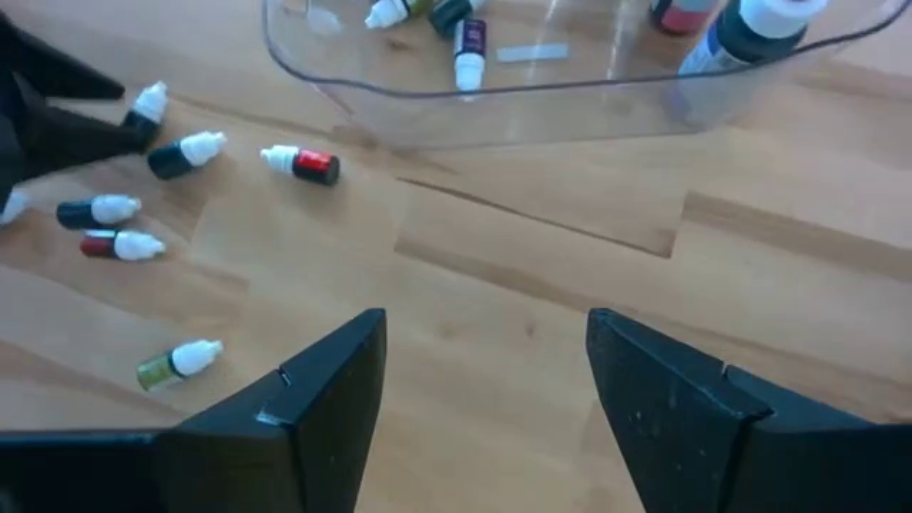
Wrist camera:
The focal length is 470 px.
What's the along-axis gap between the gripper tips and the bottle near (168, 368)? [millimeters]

131

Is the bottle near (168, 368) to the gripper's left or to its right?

left

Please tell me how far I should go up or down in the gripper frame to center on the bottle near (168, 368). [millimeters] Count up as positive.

-99

